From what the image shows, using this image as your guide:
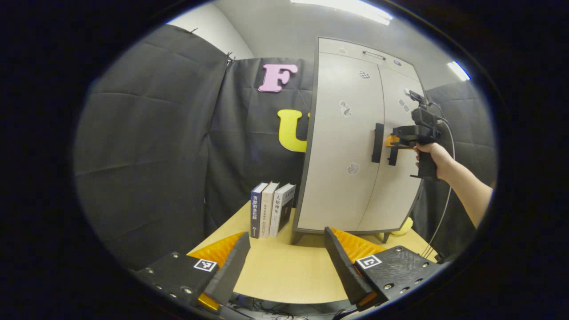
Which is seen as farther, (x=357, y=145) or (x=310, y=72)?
(x=310, y=72)

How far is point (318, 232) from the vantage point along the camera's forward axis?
526 millimetres

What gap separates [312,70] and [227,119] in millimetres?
809

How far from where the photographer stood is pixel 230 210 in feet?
3.437

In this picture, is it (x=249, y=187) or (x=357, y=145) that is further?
(x=249, y=187)

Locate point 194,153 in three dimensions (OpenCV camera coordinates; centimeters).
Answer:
(-59.4, -6.7, 81.5)

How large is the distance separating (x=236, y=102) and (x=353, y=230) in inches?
45.67

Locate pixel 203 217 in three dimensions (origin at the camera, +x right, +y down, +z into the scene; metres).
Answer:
(-0.607, 0.479, 0.878)

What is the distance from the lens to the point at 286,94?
3.091 ft

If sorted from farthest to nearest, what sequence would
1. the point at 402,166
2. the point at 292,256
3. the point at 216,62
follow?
the point at 216,62 > the point at 292,256 > the point at 402,166

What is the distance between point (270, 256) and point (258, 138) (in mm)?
823

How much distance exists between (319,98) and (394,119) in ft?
1.053

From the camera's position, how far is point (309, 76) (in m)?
0.917

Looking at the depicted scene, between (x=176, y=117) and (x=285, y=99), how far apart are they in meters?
0.759

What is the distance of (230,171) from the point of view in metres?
1.009

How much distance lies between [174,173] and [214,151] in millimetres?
365

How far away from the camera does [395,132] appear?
0.366 meters

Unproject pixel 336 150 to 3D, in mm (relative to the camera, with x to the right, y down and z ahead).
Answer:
(184, -45, 470)

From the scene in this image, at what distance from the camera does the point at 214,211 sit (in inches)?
40.34

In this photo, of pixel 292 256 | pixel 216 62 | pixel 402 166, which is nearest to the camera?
pixel 402 166

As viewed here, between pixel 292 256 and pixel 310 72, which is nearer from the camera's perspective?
pixel 292 256

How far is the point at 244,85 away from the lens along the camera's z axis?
3.084 ft

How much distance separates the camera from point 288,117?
942 millimetres
